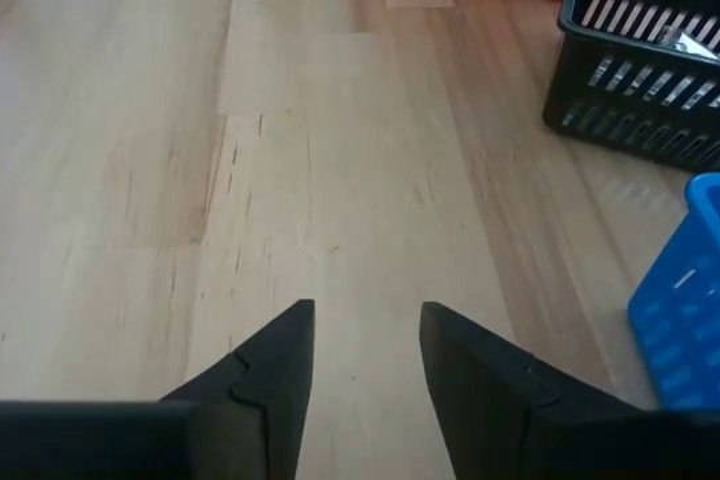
I want to know the distance between the gripper fingertips and the blue bin located at [699, 299]. (Unit: cm) A rough figure will do.
Answer:
8 cm
Measure the sideways offset of the black bin located at [666, 104] from the jaws. (Unit: cm) A rough figure will do.
Answer:
12 cm right
How far does the hand have to reach forward to get level with the black bin located at [666, 104]? (Unit: cm) A rough figure will do.
Answer:
8 cm
